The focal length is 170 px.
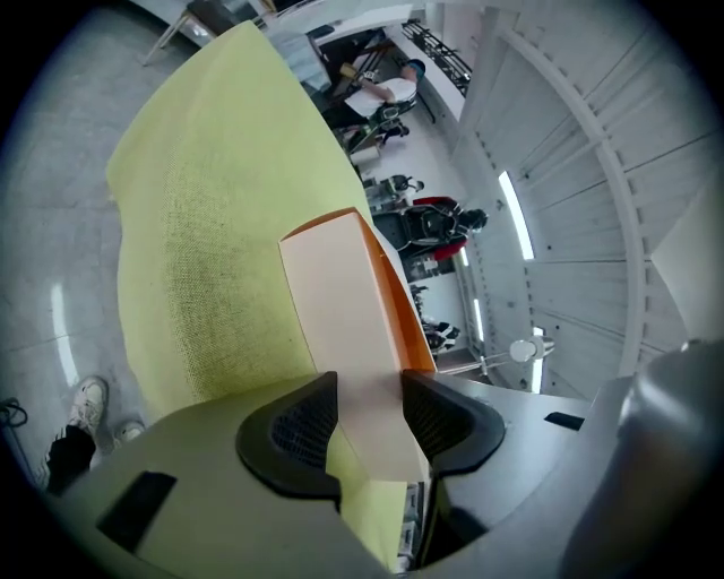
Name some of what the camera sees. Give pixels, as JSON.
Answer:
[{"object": "folder", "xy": [334, 304]}]

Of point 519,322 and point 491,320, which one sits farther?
point 491,320

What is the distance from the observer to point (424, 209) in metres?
1.232

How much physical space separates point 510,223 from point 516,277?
0.980 m

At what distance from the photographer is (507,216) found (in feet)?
7.602

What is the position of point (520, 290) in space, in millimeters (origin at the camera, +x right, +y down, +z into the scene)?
(2765, 43, 2456)

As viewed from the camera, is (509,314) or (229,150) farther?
(509,314)

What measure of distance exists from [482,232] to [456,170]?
159.2 cm

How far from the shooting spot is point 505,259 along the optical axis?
2.786 metres

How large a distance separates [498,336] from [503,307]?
38.30 inches

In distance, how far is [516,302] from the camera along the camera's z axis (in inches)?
104.99

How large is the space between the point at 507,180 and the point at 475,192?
1748mm

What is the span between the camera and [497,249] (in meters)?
2.981

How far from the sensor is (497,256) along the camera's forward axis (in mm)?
3055

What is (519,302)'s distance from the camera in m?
2.544

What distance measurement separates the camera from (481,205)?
3.054m

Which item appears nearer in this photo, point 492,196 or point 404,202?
point 492,196

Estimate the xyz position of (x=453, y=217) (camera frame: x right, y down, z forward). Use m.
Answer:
(0.674, -0.547, 1.199)
